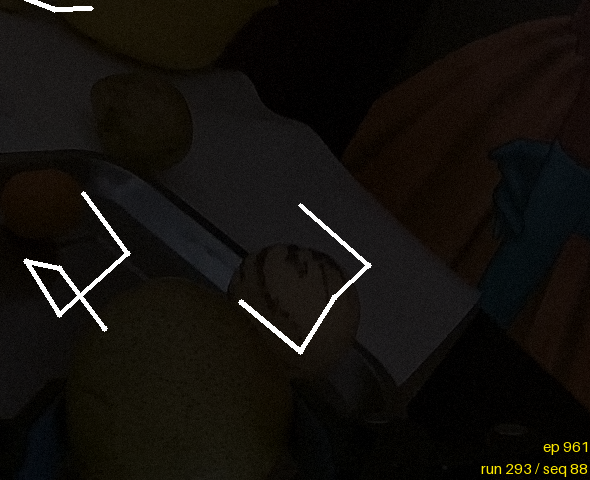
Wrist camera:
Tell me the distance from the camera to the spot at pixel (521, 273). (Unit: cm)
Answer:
70.2
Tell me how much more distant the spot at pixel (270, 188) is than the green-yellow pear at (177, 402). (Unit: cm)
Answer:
30.8
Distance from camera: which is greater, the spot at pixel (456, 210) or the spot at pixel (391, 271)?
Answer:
spot at pixel (456, 210)
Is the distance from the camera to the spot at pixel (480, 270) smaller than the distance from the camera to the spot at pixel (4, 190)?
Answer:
no
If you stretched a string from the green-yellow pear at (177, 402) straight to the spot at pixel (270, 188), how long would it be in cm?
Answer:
31.5
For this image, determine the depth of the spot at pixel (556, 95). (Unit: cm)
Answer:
65.3
